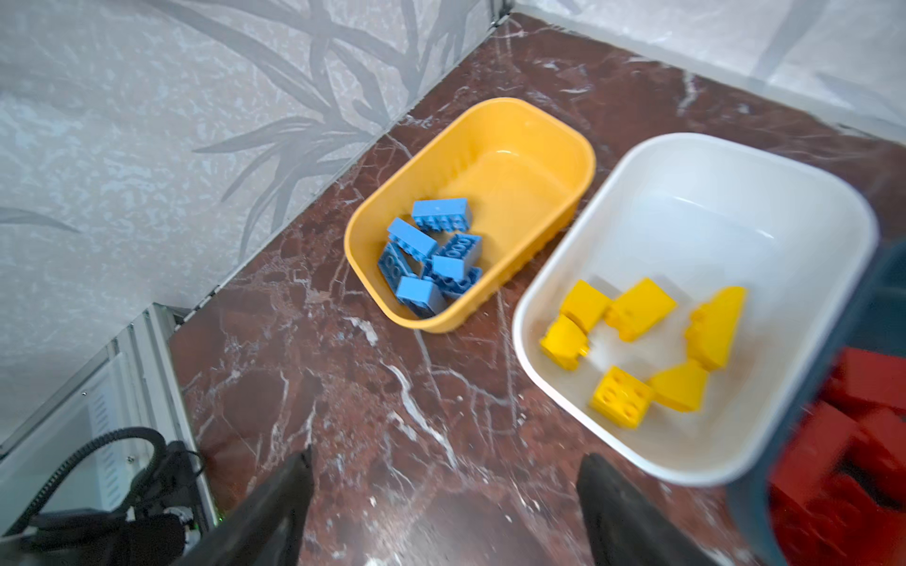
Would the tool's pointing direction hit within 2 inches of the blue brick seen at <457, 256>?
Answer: Yes.
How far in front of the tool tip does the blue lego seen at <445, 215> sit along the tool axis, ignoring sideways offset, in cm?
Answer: About 28.8 centimeters.
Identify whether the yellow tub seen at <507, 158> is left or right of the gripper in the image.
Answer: Right.
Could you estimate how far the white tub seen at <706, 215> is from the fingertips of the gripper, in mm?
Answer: About 346 millimeters.
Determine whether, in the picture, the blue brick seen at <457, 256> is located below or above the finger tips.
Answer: Above.
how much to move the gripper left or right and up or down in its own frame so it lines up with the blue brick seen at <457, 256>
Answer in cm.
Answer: Right: 2.0 centimeters, down: 2.8 centimeters.
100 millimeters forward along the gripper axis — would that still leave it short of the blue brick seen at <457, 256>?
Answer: Yes.
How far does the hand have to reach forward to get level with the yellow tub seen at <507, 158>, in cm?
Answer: About 35.6 centimeters.
